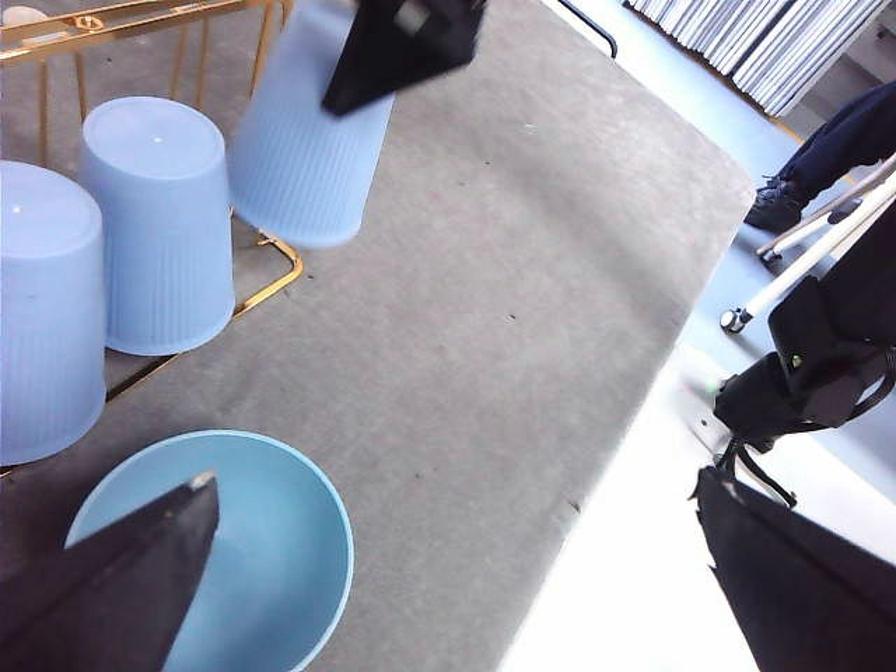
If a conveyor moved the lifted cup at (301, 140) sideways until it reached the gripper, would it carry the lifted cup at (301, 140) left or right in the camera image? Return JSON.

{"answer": "right"}

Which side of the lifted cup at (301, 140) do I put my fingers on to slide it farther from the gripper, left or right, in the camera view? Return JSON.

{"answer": "right"}

